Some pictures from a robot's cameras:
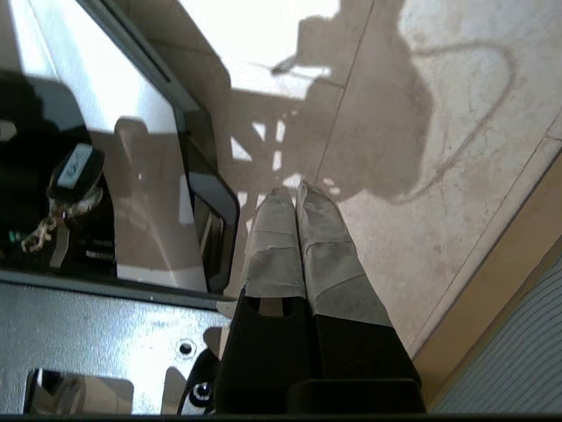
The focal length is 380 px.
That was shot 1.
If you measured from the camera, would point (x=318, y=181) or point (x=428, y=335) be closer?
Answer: point (x=318, y=181)
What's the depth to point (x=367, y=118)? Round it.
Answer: approx. 62 centimetres
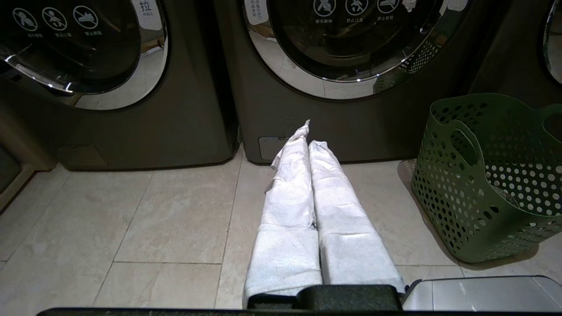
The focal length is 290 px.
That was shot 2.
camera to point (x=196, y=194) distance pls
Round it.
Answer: approx. 100 centimetres
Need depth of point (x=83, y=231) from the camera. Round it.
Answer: approx. 92 centimetres
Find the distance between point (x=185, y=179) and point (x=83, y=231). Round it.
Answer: approx. 36 centimetres
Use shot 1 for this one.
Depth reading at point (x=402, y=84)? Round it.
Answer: approx. 59 centimetres
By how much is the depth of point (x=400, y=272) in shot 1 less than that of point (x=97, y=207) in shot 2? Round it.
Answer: 19 centimetres
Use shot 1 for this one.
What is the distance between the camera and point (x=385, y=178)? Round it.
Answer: approx. 68 centimetres
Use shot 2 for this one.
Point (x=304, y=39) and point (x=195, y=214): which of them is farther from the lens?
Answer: point (x=195, y=214)
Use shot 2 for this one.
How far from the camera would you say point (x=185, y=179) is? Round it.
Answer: approx. 105 centimetres
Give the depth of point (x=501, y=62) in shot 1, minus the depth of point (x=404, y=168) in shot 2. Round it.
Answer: -45 centimetres
